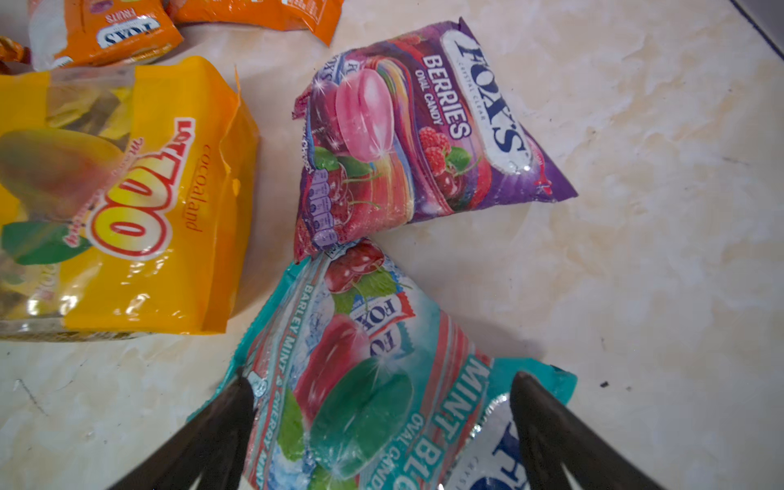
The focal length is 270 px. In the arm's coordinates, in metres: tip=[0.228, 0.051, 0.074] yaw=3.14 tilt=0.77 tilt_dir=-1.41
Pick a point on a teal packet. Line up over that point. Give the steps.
Teal packet: at (379, 393)
Spot straight below the gripper: (385, 376)
Offset right in the picture ≈ -0.003 m
Offset up in the picture ≈ -0.006 m
Picture right, in the arm's axes = (cos(yaw), sin(yaw)) = (cos(3.14), sin(3.14)) = (-1.000, 0.002)
Picture up, in the arm's axes = (-sin(yaw), cos(yaw)) = (-0.002, -1.000)
Move = offset right * picture right + offset up * picture up = -0.003 * (-1.000, 0.002) + (-0.006) * (-0.002, -1.000) = (0.003, 0.006) m
New position = tip + move = (0.228, 0.051) + (0.003, 0.006) = (0.231, 0.057) m
Distance to move = sqrt(0.003^2 + 0.006^2) = 0.007 m
Lined up to begin with (within 0.02 m)? 0.007 < 0.02, so yes
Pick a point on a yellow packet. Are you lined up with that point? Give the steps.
Yellow packet: at (129, 147)
Spot straight below the gripper: (385, 376)
Offset right in the picture ≈ -0.124 m
Offset up in the picture ≈ 0.099 m
Picture right, in the arm's axes = (cos(yaw), sin(yaw)) = (cos(3.14), sin(3.14)) = (-1.000, 0.002)
Picture up, in the arm's axes = (-sin(yaw), cos(yaw)) = (-0.002, -1.000)
Move = offset right * picture right + offset up * picture up = -0.124 * (-1.000, 0.002) + 0.099 * (-0.002, -1.000) = (0.124, -0.099) m
New position = tip + move = (0.228, 0.051) + (0.124, -0.099) = (0.352, -0.048) m
Distance to move = sqrt(0.124^2 + (-0.099)^2) = 0.159 m
Lined up (within 0.02 m)? 0.159 >= 0.02, so no
